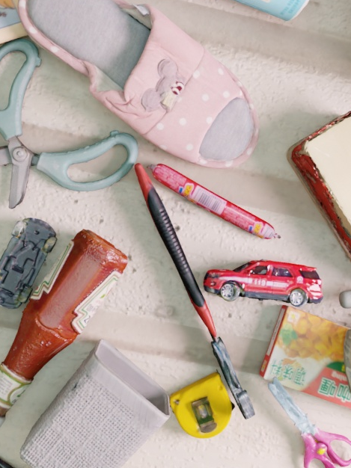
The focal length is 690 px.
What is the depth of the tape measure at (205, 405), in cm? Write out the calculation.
Opposite edges: (177, 421), (229, 395)
True span across the line of sight ~ 5.8 cm
Span in pixels = sqrt((229 - 177)**2 + (421 - 395)**2) = 58 px
Depth = focal length * true span / span in pixels = 690 * 5.8 / 58 = 69.0 cm
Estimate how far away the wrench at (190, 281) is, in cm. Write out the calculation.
Opposite edges: (135, 163), (248, 419)
True span across the line of sight ~ 27.8 cm
Span in pixels = sqrt((248 - 135)**2 + (419 - 163)**2) = 280 px
Depth = focal length * true span / span in pixels = 690 * 27.8 / 280 = 68.5 cm
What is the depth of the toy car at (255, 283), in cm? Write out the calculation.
Opposite edges: (204, 276), (322, 287)
True span across the line of sight ~ 11.9 cm
Span in pixels = sqrt((322 - 204)**2 + (287 - 276)**2) = 119 px
Depth = focal length * true span / span in pixels = 690 * 11.9 / 119 = 69.0 cm
